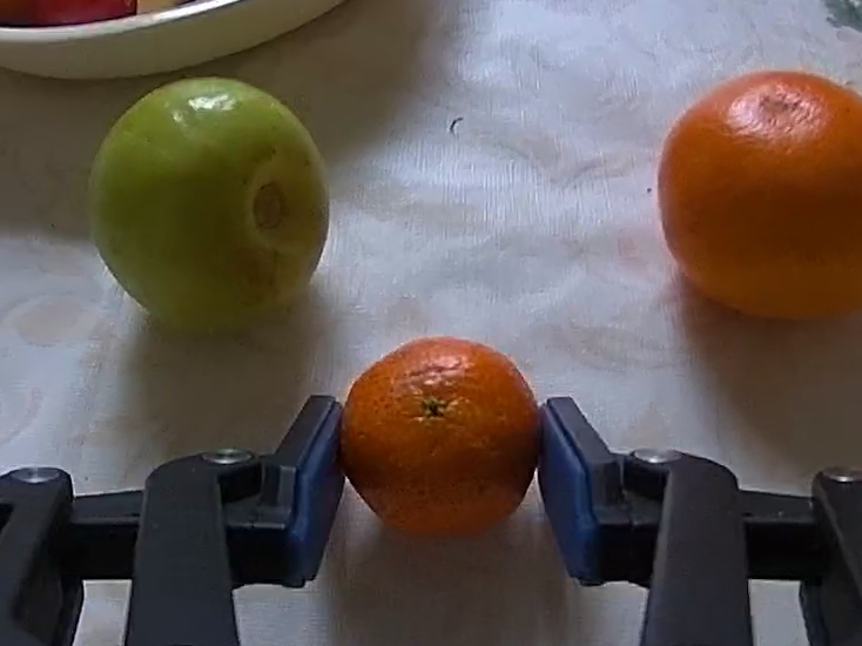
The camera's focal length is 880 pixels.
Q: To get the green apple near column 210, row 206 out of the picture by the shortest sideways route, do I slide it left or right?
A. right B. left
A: B. left
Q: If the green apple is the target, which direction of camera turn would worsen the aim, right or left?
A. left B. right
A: B. right
